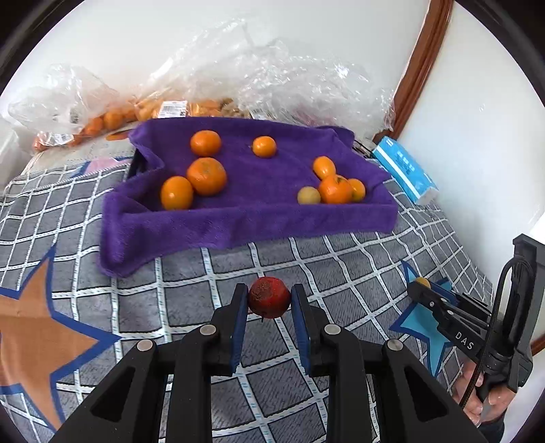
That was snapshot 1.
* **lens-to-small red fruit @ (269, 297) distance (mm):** 110
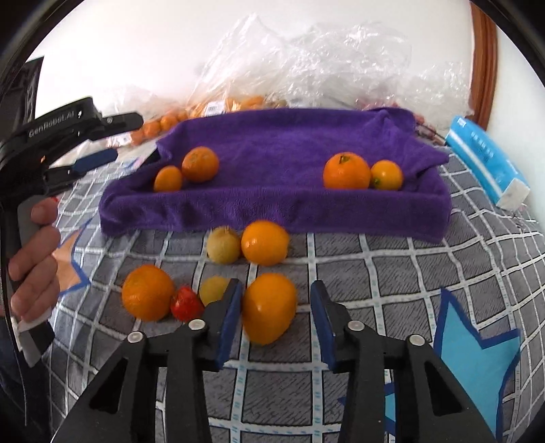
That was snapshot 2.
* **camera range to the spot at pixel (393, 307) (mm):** 119
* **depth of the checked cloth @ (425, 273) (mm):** 131
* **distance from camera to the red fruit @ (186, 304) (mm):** 115
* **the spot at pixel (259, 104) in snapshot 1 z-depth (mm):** 321
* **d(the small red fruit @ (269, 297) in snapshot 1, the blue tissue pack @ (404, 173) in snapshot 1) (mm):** 401
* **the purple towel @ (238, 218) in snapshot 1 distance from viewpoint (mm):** 167
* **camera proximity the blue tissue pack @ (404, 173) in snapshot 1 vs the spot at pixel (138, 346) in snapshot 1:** spot at pixel (138, 346) in snapshot 1
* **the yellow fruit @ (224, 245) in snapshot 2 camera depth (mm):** 142
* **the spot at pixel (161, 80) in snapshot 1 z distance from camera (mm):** 263
